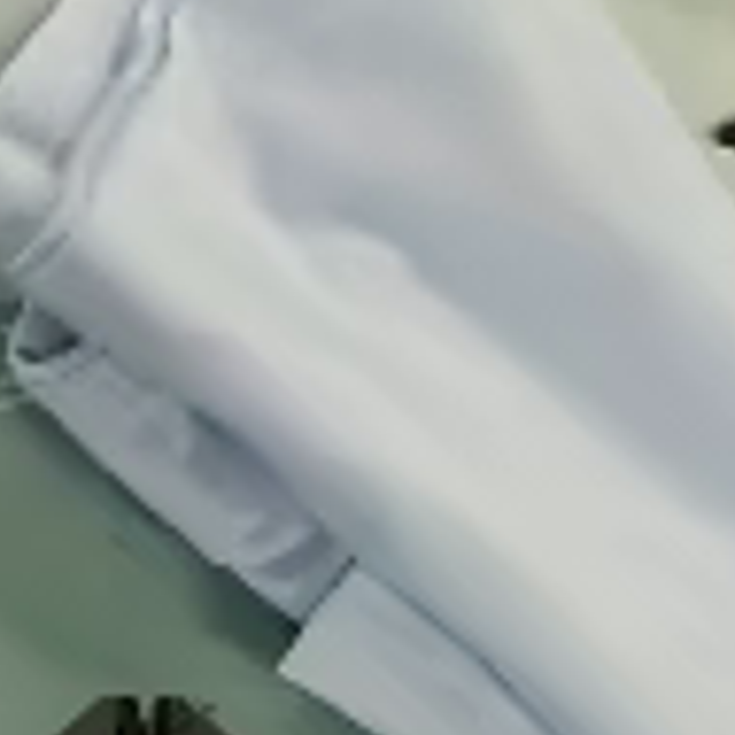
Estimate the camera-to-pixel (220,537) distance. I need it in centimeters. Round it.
Pixel (220,537) sits about 40 centimeters away.
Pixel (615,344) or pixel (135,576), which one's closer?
Going with pixel (135,576).
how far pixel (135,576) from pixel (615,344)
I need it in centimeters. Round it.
It comes to 16 centimeters.
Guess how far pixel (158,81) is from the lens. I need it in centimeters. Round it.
Somewhere near 42 centimeters.
